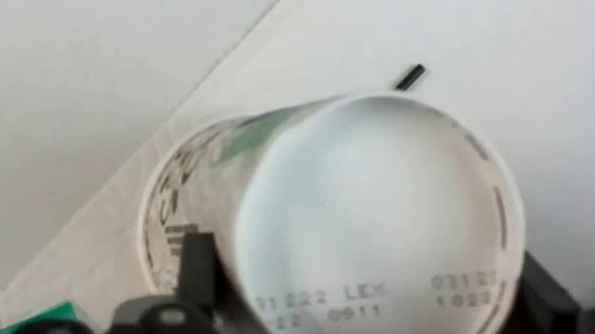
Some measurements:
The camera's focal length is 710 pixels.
Report the point-to-point distance between the napkin near (558,26) and the short black stick near (411,76).
Options: 3 centimeters | 7 centimeters
Answer:
7 centimeters
Report the point-to-point distance between point (429,302) and point (416,246). No need to be exact.
Answer:
1 centimeter.
Report the point-to-point distance between point (126,279) and point (241,55).
Options: 5 centimeters | 9 centimeters | 2 centimeters | 3 centimeters
Answer:
9 centimeters
Report the point-to-point distance between point (150,128) and point (270,202).
Options: 21 centimeters | 13 centimeters
Answer:
13 centimeters
What's the depth to the short black stick near (411,76)?
Options: 44 centimeters | 28 centimeters
Answer:
28 centimeters
How far away does the napkin near (558,26) sit from the point where this was shot?
Options: 31 centimeters | 15 centimeters | 21 centimeters | 10 centimeters
Answer:
31 centimeters
What depth does the camera see point (429,302) at?
Options: 8 centimeters | 4 centimeters | 15 centimeters
Answer:
15 centimeters
